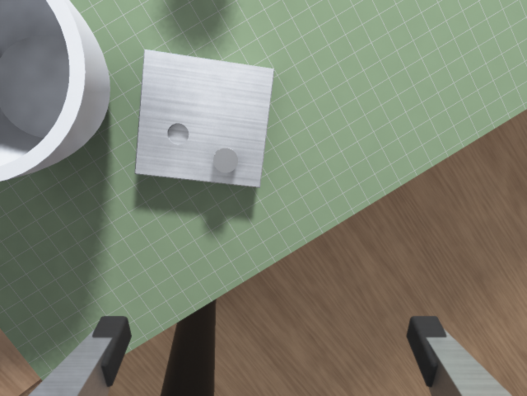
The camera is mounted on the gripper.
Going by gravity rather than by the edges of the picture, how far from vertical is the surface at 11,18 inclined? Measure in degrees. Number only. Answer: 14
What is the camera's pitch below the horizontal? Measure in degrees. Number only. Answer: 79
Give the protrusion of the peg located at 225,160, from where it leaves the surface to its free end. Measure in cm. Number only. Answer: 1
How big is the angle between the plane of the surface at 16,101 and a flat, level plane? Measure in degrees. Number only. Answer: 0
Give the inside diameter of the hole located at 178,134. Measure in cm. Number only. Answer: 1
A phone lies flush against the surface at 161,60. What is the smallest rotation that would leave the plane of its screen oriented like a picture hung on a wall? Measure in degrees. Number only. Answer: 90
